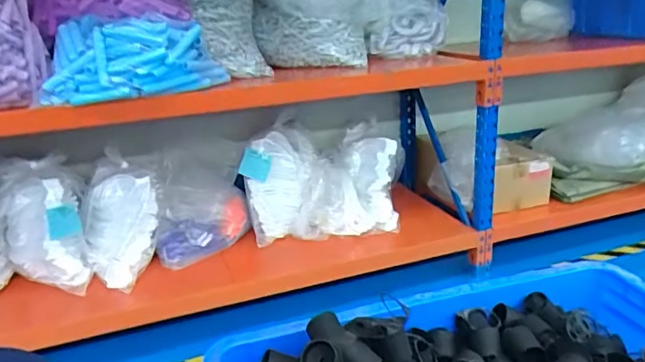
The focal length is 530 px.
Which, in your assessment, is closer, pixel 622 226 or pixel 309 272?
pixel 309 272

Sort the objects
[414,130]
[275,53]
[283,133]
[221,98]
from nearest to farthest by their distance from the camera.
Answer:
[221,98]
[275,53]
[283,133]
[414,130]

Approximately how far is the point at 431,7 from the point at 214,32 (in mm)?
726

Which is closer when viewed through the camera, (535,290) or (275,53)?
(535,290)

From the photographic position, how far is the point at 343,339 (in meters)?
0.465

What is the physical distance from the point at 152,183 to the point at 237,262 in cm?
36.9

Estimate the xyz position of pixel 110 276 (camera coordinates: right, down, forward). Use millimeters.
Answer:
(-658, 296, 1649)

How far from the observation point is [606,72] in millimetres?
2273

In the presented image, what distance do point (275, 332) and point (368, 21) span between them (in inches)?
64.59

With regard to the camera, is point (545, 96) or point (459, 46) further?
point (545, 96)

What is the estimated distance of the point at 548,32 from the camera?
2136 mm

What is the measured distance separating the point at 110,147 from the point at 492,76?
1.225m

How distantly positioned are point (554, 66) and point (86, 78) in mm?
1364

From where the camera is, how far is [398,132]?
2236mm

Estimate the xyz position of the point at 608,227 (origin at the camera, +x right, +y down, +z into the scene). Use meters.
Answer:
(1.112, 0.181, 2.069)

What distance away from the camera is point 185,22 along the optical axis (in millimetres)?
1284

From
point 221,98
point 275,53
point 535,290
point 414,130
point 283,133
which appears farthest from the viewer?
point 414,130

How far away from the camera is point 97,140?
1.712 metres

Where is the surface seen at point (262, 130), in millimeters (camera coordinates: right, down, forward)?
(-209, -176, 1846)

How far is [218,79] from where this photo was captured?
58.98 inches

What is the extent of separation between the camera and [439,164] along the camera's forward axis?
6.399 feet

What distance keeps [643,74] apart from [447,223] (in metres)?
1.139

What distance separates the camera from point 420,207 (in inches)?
82.50
